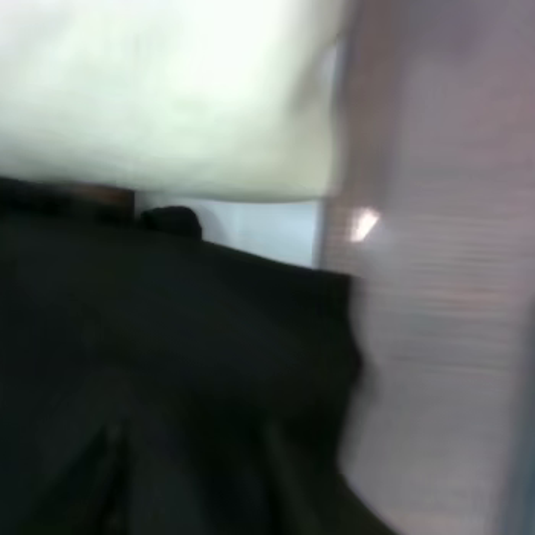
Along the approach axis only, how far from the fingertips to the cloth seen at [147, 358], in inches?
1.2 in
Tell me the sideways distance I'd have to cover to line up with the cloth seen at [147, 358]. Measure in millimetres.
15 mm to the left
